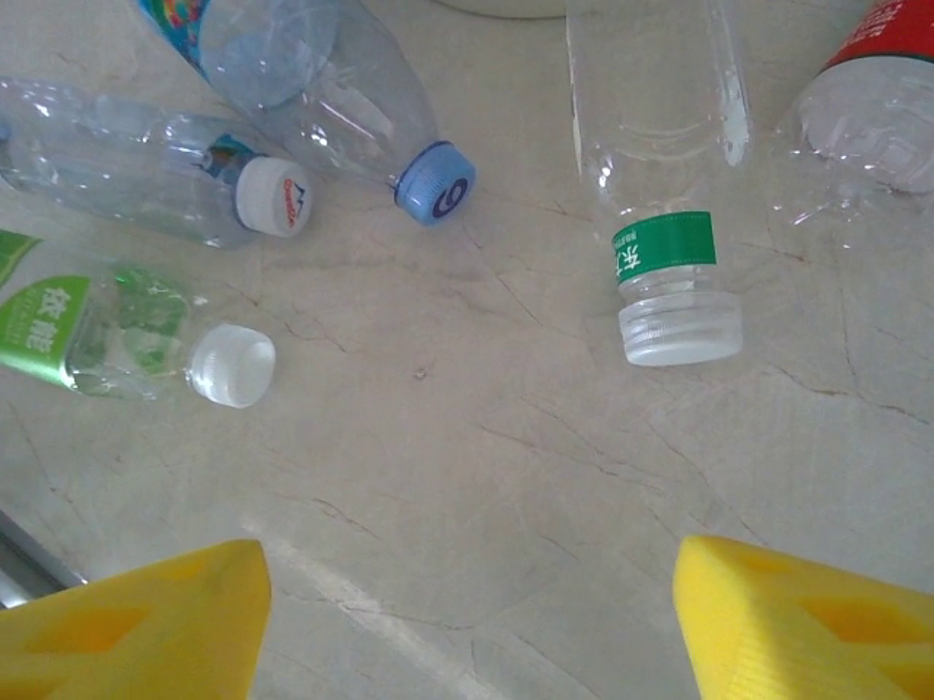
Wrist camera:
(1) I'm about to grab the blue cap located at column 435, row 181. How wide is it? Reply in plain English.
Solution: Close to 30 mm.
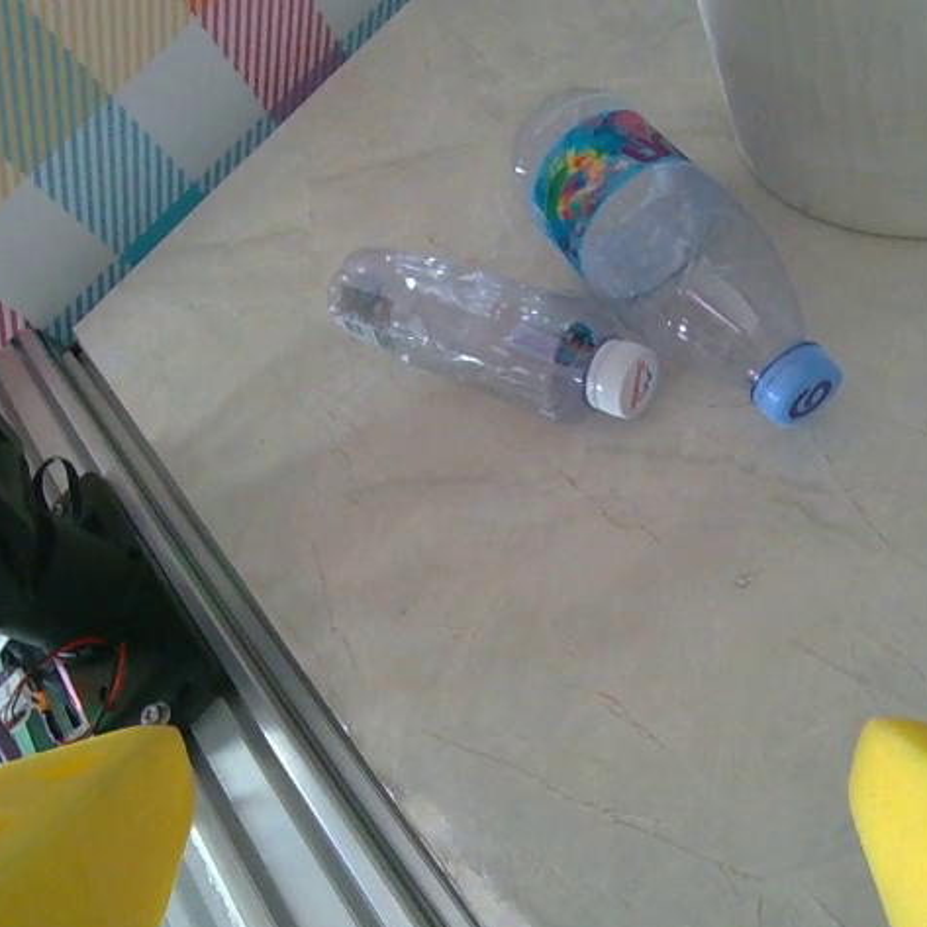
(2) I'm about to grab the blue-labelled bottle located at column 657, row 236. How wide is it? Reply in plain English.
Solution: Close to 67 mm.
